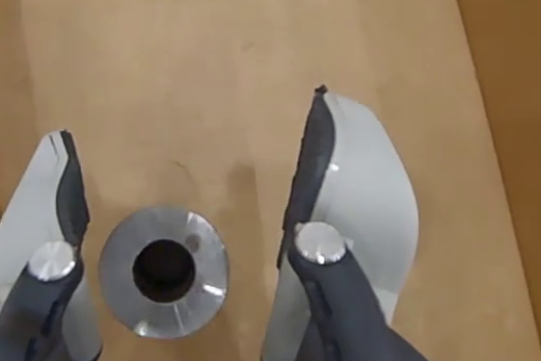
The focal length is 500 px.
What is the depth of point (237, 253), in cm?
19.0
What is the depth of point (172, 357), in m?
0.18
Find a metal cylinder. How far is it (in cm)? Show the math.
Pixel: (164, 258)
Edges: (163, 206), (163, 338)
Apparent span = 338 − 206 = 132 px
Real span ≈ 3.7 cm
Distance = focal length × real span / apparent span = 500 × 3.7 / 132 = 14.0 cm
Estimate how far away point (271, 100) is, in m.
0.20
